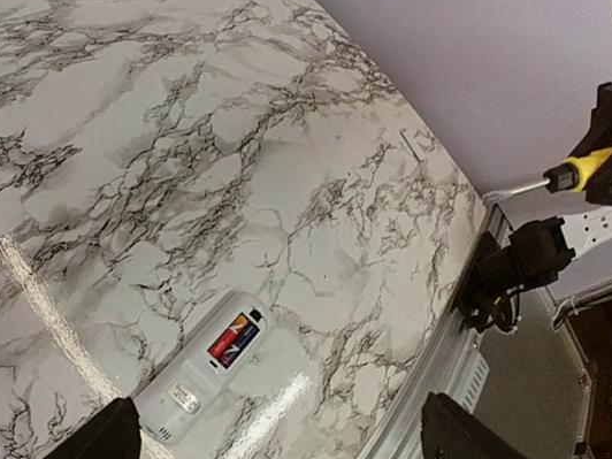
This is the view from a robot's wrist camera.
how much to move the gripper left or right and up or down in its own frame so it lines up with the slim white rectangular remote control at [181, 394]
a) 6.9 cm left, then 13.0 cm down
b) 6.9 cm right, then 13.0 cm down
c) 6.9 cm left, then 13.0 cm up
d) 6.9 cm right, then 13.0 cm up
a)
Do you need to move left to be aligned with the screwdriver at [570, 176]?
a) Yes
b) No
b)
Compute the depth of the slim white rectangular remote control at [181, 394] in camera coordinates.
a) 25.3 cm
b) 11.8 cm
a)
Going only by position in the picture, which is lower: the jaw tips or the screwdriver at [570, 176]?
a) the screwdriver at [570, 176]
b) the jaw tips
b)
